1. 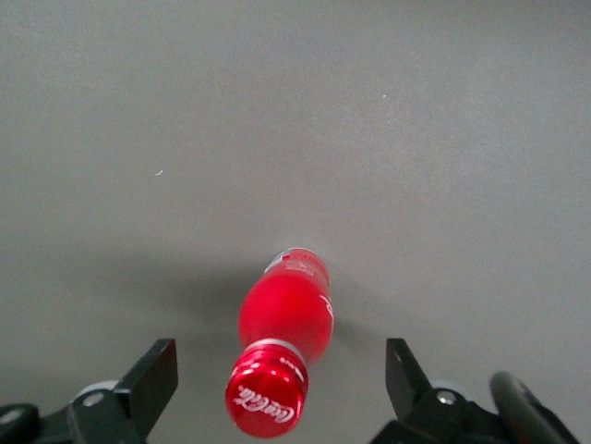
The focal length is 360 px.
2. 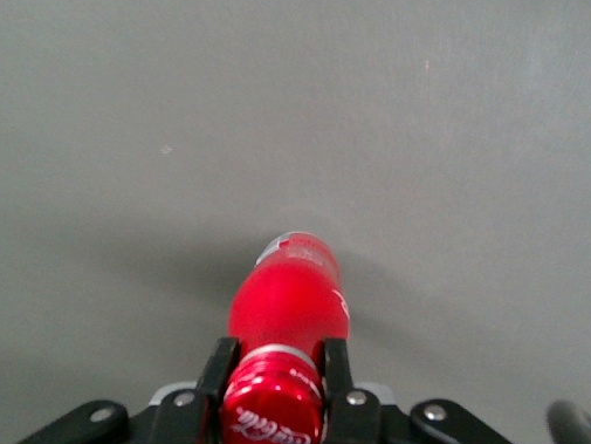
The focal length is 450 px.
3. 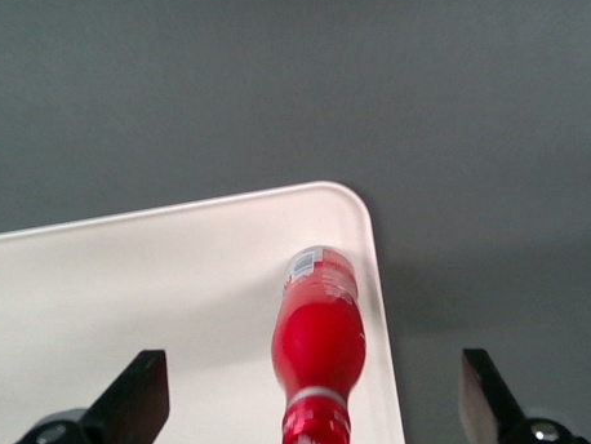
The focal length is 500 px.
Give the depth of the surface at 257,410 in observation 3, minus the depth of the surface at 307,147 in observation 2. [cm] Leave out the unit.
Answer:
8.9
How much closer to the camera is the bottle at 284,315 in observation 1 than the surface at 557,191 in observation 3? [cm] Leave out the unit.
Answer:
21.6
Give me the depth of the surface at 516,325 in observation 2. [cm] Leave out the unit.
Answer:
31.8
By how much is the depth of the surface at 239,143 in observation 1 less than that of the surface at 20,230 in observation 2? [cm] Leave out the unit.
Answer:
5.8
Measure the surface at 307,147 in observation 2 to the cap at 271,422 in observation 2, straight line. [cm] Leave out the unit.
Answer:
23.3
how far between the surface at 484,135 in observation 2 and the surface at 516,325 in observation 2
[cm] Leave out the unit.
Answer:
13.6
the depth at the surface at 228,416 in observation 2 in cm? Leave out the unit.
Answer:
10.9
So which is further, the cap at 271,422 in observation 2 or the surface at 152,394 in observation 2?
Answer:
surface at 152,394 in observation 2
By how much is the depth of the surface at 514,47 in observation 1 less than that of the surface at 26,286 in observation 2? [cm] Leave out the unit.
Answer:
7.3
